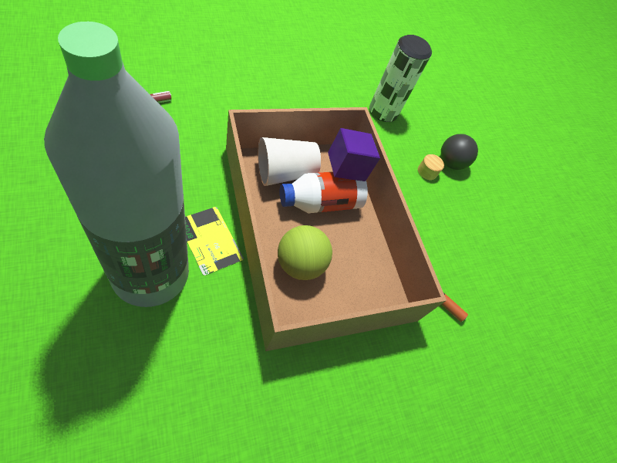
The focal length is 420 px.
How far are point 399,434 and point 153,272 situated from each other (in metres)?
0.32

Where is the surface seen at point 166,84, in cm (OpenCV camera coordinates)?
(-21.9, -22.8, 64.6)

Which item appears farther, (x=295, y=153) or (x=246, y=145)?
(x=246, y=145)

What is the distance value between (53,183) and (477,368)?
0.58m

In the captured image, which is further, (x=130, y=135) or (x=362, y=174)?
(x=362, y=174)

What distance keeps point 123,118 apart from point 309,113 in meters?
0.36

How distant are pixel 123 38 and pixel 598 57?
1.03 meters

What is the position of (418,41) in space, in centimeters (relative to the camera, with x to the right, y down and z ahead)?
(16.2, -28.0, 61.2)

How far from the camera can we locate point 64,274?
47.0cm

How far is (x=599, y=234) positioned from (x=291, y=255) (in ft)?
1.77

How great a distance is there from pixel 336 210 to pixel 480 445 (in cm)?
32.9

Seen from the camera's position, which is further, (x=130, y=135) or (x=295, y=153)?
(x=295, y=153)

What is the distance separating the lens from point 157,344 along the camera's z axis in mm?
454

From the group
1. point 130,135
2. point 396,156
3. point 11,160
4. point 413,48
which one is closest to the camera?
point 130,135

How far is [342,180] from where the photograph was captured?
55.0 centimetres

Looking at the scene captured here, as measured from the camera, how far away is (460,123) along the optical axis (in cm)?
75.0

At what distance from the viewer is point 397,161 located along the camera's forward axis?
0.67 meters

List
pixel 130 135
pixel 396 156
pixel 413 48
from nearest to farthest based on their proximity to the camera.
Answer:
1. pixel 130 135
2. pixel 413 48
3. pixel 396 156

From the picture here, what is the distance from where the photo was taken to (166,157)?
0.29 meters

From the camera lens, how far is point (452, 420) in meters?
0.48

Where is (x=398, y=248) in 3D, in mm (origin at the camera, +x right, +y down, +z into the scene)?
(119, 23, 552)

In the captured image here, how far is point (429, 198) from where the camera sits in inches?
25.34

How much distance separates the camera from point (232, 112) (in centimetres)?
54.4
